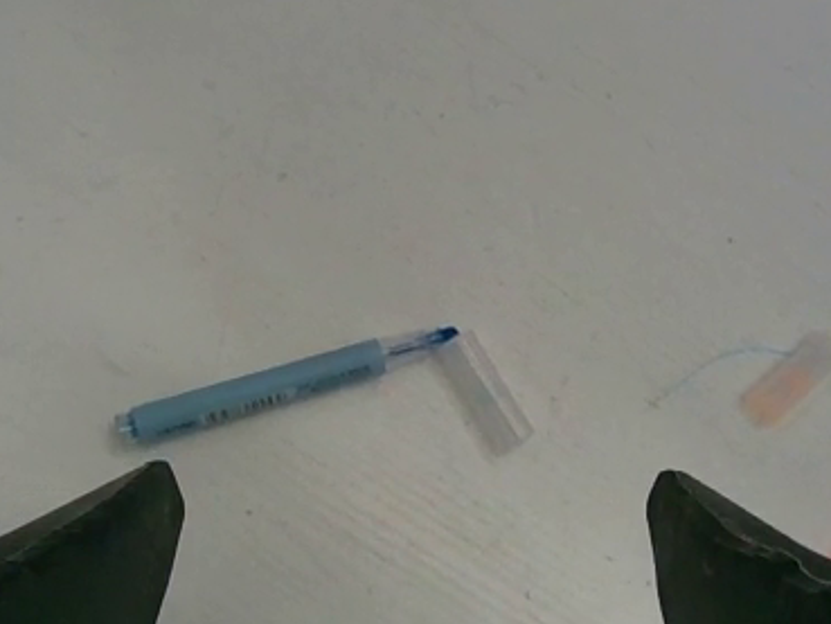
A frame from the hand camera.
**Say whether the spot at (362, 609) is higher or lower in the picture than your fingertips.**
In the picture, the spot at (362, 609) appears lower than the fingertips.

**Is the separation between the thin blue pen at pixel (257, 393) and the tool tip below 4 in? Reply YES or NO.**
NO

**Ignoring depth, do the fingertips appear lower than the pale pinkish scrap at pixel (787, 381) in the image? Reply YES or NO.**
YES.

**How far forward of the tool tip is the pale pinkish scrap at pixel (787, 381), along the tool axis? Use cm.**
11.0 cm in the pointing direction.

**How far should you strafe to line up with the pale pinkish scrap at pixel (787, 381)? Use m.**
Roughly 0.119 m to the right for the pale pinkish scrap at pixel (787, 381).

